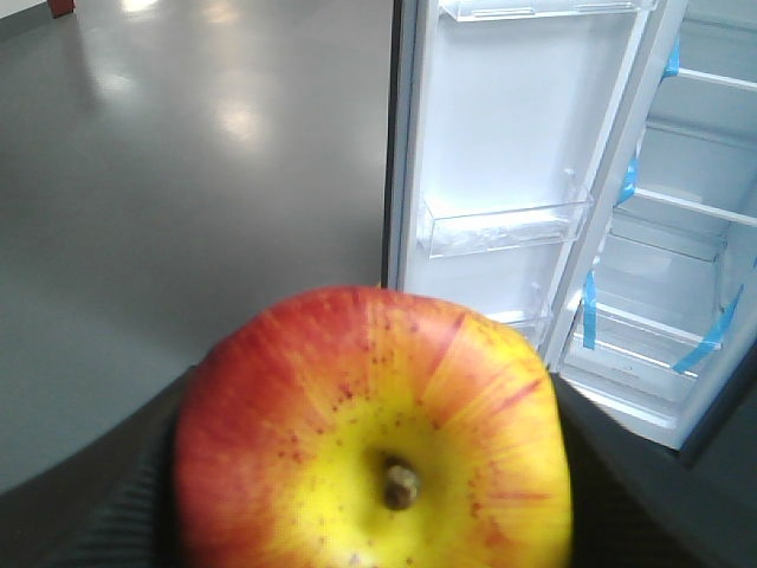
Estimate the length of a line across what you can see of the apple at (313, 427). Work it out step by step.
True size ≈ 5.9 cm
Edges: (178, 427), (558, 427)
Size in the image = 558 - 178 = 380 px
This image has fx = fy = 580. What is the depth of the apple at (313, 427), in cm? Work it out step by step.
Distance = focal length · true size / size in the image = 580 · 5.9 / 380 = 9.0 cm
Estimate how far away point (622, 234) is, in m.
1.569
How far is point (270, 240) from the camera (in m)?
2.028
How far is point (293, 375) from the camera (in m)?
0.089
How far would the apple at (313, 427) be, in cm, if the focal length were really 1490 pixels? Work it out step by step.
Distance = focal length · true size / size in the image = 1490 · 5.9 / 380 = 23.1 cm
